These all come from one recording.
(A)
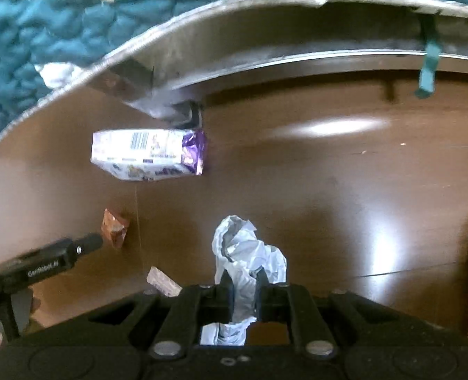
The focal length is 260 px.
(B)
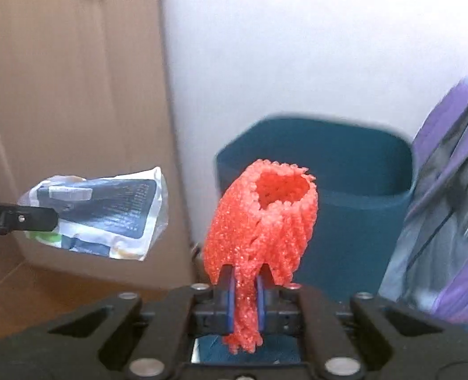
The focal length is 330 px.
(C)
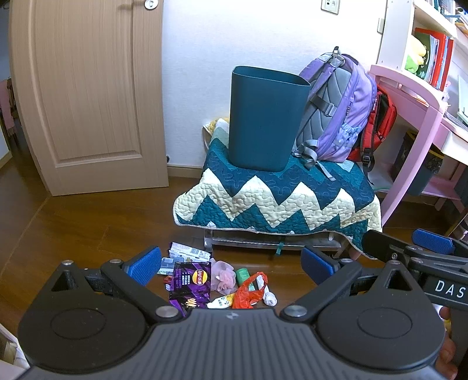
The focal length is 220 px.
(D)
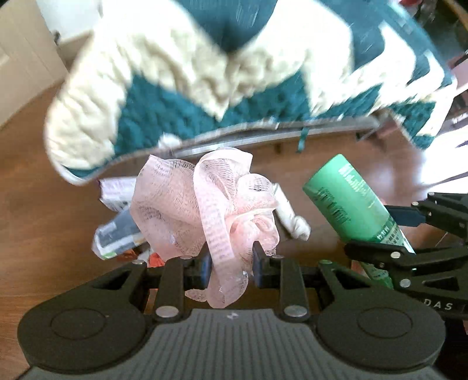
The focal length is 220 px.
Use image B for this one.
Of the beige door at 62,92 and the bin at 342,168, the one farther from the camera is the beige door.
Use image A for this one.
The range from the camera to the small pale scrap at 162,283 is 35.1 centimetres.
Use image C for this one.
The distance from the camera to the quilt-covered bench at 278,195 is 63.4 centimetres.
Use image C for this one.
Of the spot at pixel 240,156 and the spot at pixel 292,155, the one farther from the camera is the spot at pixel 292,155.
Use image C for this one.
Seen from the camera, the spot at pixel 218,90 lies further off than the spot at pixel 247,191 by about 29.3 centimetres.
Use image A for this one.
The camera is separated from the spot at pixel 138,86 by 22.5 centimetres.
